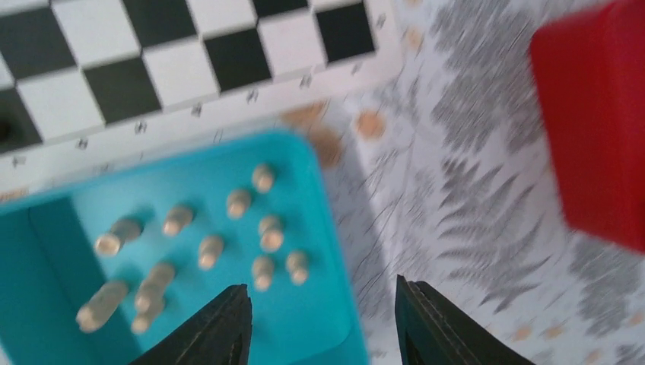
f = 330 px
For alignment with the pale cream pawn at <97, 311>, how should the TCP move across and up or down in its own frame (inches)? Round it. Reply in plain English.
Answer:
The sideways and vertical offset from the gripper's axis to the pale cream pawn at <97, 311> is 5 in to the left and 3 in down.
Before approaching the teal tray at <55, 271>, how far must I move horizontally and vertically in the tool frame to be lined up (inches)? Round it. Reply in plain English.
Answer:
To center the teal tray at <55, 271> on the tool axis, the gripper moves 7 in to the left and 3 in down.
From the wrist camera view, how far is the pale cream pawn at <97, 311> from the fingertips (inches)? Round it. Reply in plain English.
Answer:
From the fingertips, the distance to the pale cream pawn at <97, 311> comes to 7 in.
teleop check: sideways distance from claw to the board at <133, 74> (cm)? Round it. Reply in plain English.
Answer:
To line the gripper up with the board at <133, 74>, it needs to move 12 cm to the left.
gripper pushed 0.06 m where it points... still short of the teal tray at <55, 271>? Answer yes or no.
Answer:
yes
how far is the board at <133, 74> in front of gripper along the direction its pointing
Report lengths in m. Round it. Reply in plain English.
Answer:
Moving straight along its axis, the tool tip reaches the level of the board at <133, 74> after 0.14 m.
